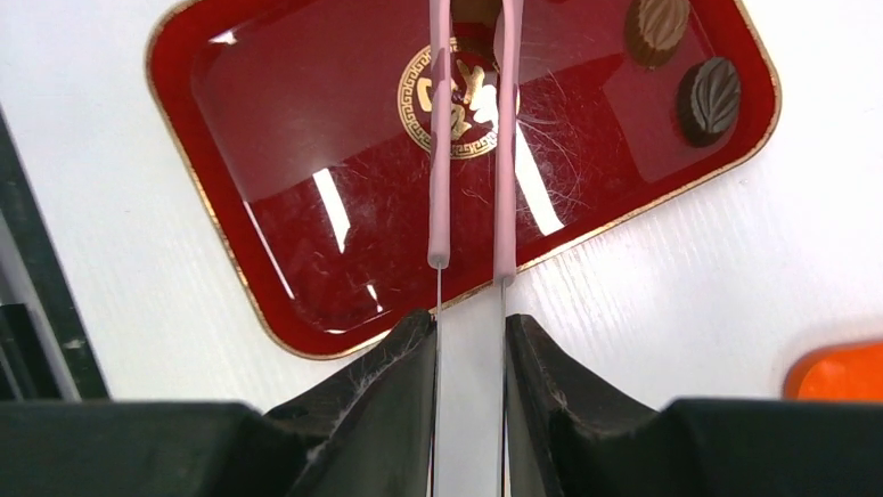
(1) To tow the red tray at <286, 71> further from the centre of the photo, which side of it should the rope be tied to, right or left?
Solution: Left.
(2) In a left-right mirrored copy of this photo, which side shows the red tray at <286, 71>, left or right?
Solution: Right.
